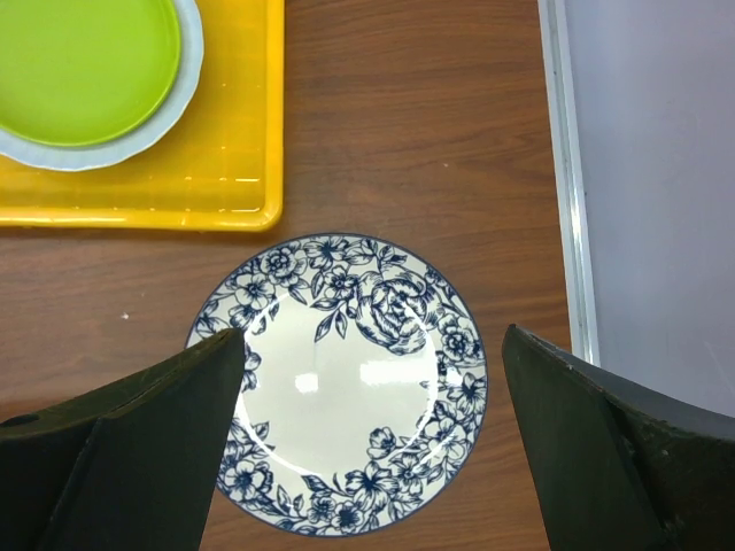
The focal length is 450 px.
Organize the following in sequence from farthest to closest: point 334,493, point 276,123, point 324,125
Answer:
point 324,125 > point 334,493 > point 276,123

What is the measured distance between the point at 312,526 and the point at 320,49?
14.78 inches

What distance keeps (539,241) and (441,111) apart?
0.143 metres

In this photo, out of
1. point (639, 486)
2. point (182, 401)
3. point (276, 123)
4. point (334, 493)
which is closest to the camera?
point (639, 486)

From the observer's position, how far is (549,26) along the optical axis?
412 mm

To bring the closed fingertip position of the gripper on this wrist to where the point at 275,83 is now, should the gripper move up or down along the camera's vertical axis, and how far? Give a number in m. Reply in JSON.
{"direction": "up", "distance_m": 0.155}

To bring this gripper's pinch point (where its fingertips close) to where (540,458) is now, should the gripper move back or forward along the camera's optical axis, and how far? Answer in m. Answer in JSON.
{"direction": "back", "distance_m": 0.034}

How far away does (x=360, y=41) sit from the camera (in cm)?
38.1

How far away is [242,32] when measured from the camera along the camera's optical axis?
364mm

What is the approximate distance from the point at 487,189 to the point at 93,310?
0.337 m

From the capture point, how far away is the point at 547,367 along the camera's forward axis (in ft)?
0.364

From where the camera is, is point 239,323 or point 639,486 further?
point 239,323

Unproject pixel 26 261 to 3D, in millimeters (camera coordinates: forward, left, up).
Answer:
(341, 267, 16)

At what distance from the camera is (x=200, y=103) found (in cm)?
35.9

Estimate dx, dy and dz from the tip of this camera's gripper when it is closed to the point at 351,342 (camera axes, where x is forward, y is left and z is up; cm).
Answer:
(18.4, 1.7, -2.6)

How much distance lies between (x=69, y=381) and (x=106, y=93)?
8.55 inches

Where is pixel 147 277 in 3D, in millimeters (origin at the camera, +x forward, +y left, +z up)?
(354, 180, 4)

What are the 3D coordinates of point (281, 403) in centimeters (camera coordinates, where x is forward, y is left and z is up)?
(33.3, 7.0, -8.9)

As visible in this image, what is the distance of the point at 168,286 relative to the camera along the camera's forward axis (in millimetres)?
356

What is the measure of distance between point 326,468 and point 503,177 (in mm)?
283

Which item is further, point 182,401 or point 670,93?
point 670,93

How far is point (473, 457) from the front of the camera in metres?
0.390

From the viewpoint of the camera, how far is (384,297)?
333mm

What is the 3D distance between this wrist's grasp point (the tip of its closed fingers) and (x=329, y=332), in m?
0.187

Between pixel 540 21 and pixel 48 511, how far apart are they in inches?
18.86

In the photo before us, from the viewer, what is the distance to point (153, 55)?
1.048ft
